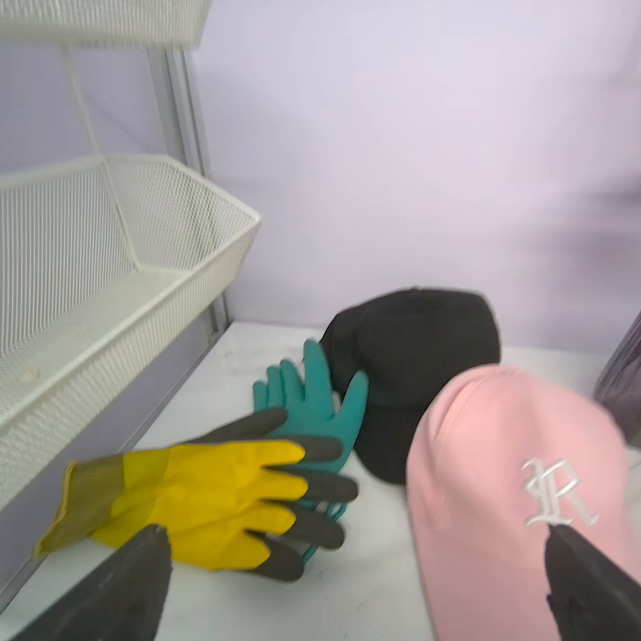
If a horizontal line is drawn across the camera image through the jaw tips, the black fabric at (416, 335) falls above it.
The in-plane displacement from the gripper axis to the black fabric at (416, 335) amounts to 5 centimetres right and 9 centimetres down.
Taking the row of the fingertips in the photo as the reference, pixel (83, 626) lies below it.
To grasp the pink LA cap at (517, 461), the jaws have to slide right.
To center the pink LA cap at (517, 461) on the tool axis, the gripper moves 11 centimetres right and 11 centimetres down.
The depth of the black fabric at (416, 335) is 38 centimetres.
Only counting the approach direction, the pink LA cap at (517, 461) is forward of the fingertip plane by 14 centimetres.
